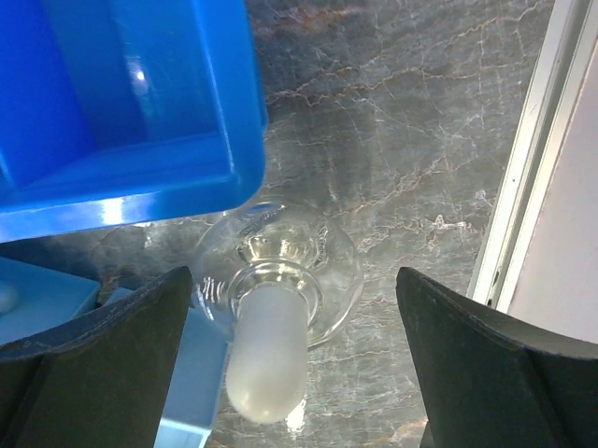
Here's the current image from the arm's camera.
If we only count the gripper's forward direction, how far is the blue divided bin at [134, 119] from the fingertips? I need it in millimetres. Approximately 71 mm.
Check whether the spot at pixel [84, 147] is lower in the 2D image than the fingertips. No.
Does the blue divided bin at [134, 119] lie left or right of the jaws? Left.
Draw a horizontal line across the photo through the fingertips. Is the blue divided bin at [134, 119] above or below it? Above.
